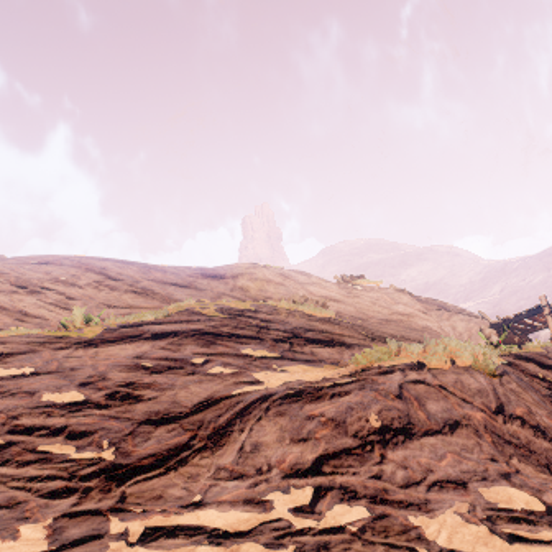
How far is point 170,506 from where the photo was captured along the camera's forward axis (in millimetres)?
3939

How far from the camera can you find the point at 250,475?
4.28m

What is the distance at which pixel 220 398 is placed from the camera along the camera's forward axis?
18.8ft

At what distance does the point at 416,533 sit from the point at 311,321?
7150 mm

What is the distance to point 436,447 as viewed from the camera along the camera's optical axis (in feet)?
14.2

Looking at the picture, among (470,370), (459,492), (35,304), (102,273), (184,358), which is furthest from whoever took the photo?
(102,273)

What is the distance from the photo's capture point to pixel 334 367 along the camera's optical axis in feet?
24.8

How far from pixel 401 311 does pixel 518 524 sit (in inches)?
546

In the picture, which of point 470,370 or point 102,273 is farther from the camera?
point 102,273

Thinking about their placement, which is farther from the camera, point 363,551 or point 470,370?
point 470,370

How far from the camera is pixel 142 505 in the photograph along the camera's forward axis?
13.2 feet

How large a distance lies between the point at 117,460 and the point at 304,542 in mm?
2112

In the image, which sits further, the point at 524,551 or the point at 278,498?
the point at 278,498

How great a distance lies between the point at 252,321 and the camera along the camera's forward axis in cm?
946

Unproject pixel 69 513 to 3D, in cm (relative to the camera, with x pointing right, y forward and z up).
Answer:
(-140, 400, -169)

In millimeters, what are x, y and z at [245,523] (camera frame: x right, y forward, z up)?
(-176, 3611, -1682)

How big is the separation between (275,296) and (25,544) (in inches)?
453

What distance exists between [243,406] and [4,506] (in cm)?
200

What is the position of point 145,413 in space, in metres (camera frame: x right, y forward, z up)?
(-1.27, 5.68, -1.42)

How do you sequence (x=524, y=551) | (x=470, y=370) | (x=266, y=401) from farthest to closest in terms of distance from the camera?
(x=470, y=370) → (x=266, y=401) → (x=524, y=551)

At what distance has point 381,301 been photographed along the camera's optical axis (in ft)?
57.6

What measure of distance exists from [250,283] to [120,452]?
10691mm

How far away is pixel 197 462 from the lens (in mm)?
4611
